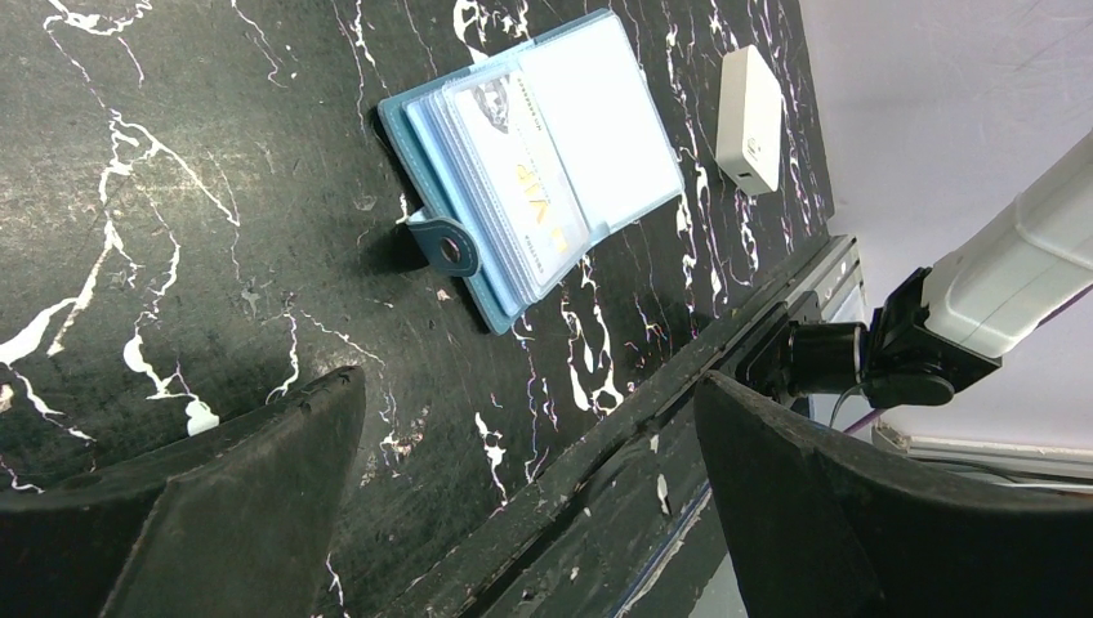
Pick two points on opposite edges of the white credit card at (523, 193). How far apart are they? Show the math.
True span ≈ 8.7 cm
Endpoints: (478, 84), (558, 274)
Span in the image = √((558 − 478)² + (274 − 84)²) = 206 px
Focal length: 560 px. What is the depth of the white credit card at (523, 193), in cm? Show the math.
Distance from the camera = focal length × true span ÷ span in the image = 560 × 8.7 ÷ 206 = 23.7 cm
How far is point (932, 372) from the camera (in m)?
0.40
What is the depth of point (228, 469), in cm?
8.4
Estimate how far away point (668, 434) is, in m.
0.36
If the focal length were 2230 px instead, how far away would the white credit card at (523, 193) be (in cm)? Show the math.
Distance from the camera = focal length × true span ÷ span in the image = 2230 × 8.7 ÷ 206 = 94.2 cm
